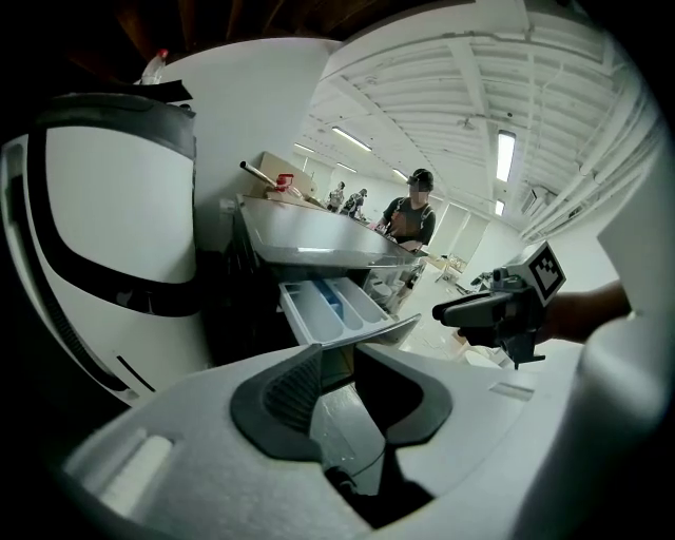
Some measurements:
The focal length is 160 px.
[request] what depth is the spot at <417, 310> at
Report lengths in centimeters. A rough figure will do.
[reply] Its depth is about 258 cm.
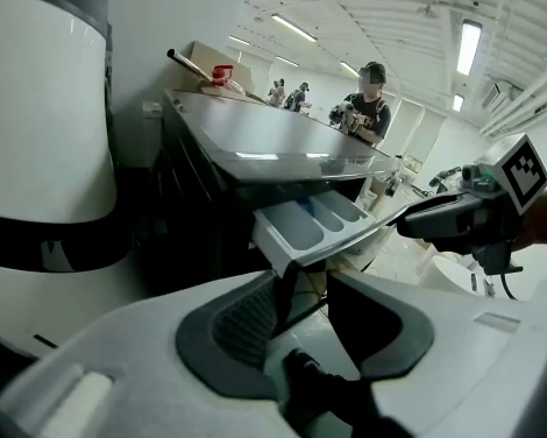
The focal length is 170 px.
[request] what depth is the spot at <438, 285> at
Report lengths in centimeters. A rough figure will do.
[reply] Its depth is about 120 cm.
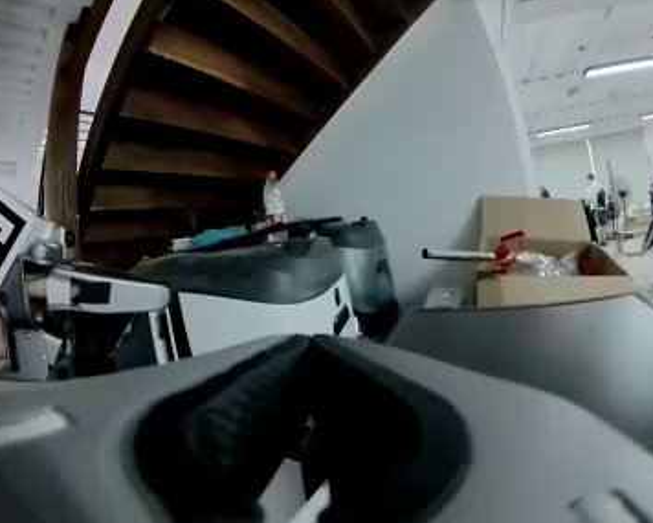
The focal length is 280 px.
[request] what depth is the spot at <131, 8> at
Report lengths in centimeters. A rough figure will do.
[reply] Its depth is about 71 cm.
